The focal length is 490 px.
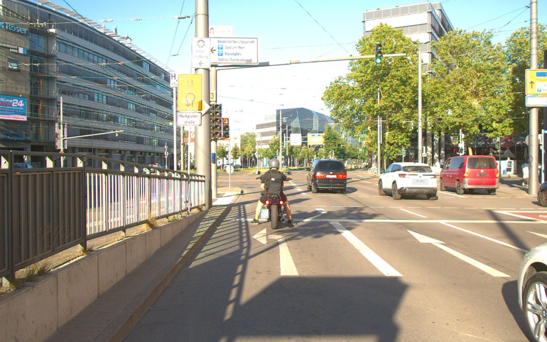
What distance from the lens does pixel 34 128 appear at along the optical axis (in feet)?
249

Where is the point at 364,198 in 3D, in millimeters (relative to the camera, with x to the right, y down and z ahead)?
(3997, 1143, 21566)

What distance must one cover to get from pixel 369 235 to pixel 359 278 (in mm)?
3829

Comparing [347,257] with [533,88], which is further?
[533,88]

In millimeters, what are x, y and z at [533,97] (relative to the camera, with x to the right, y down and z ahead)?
(13185, -3568, 24667)

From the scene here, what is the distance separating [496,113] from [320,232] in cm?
6324

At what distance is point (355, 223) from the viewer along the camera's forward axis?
12.5 m

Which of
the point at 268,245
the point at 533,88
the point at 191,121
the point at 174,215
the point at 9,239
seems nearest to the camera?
the point at 9,239

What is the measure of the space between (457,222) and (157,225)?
8438 millimetres

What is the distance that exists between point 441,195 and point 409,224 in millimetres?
12590

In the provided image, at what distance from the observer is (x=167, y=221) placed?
901cm

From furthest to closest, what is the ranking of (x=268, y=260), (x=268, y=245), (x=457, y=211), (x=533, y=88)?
(x=533, y=88), (x=457, y=211), (x=268, y=245), (x=268, y=260)

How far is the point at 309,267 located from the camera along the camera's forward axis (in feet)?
23.3

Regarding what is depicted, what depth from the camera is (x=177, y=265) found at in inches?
264

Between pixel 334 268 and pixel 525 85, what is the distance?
21.7 m

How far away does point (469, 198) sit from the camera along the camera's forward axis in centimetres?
2182

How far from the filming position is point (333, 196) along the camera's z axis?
22439 millimetres

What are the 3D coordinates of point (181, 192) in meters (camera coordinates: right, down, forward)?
(-2.00, 0.45, 10.73)

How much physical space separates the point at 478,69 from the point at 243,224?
6332cm

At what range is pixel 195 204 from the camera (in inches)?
500

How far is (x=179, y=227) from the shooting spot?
31.5 feet

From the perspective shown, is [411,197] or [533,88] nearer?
[411,197]

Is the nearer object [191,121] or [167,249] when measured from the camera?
[167,249]
